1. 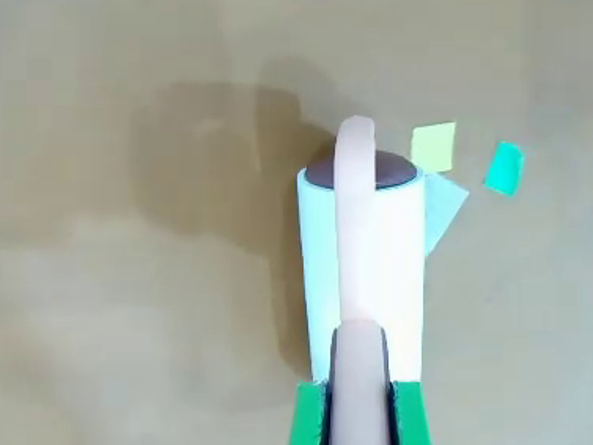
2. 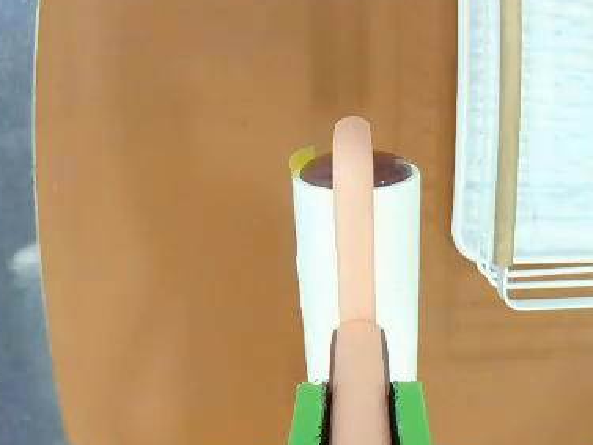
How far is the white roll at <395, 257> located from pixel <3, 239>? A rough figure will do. 142 cm
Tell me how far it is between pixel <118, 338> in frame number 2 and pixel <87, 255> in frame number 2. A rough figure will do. 8 cm
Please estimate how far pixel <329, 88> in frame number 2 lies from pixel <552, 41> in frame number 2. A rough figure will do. 21 cm
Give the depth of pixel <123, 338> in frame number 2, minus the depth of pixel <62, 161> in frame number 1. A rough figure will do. 34 cm
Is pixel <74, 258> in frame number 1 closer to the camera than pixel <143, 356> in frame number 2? yes
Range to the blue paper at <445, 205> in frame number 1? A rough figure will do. 25 cm
